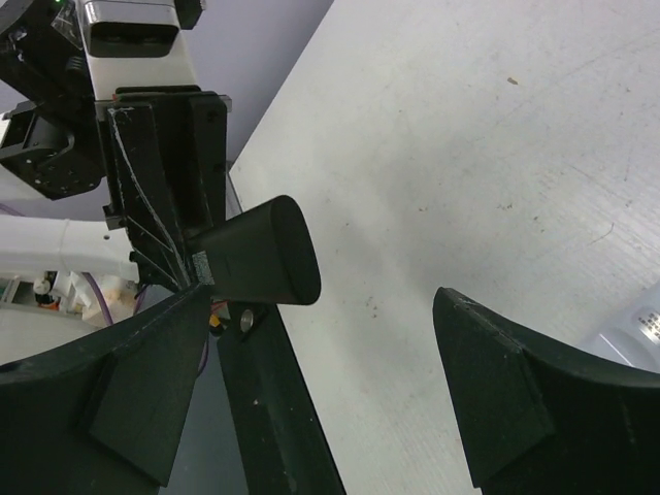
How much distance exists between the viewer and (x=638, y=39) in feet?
0.894

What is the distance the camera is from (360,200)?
0.443m

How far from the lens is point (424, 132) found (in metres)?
0.400

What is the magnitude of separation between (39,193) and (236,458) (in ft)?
1.171

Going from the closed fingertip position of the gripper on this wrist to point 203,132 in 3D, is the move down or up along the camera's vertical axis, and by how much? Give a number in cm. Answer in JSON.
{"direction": "up", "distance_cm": 8.7}

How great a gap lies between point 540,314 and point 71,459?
27.6cm

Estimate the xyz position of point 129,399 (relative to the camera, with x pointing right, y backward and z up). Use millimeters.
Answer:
(-44, -90, -34)

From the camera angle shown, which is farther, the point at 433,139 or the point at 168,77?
the point at 433,139

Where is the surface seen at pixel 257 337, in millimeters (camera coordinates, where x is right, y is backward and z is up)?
(-90, -516, -116)

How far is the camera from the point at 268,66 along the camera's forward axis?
710mm

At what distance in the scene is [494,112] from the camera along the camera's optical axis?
34.4 cm

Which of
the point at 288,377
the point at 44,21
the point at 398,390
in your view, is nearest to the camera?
the point at 44,21

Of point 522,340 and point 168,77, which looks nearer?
point 522,340

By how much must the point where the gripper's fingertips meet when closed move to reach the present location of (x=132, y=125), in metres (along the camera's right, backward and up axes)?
(-0.104, -0.071, 0.085)

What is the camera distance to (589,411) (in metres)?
0.063

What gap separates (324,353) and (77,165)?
0.918 feet

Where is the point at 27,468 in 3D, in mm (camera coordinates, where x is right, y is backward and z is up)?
(-47, -62, -35)

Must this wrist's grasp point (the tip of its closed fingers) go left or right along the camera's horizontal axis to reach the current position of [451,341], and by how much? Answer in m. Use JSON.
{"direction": "right", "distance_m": 0.042}

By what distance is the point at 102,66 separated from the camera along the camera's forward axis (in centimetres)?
22.1

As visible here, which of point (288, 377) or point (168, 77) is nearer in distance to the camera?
point (168, 77)

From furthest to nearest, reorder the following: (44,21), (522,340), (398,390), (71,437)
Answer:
1. (398,390)
2. (44,21)
3. (522,340)
4. (71,437)

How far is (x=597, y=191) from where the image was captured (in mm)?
266

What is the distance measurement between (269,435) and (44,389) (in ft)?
1.397

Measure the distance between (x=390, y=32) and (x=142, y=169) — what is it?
381mm

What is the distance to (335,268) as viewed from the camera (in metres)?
0.444

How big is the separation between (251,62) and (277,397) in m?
0.548

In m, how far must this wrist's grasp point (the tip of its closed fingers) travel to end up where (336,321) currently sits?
0.277
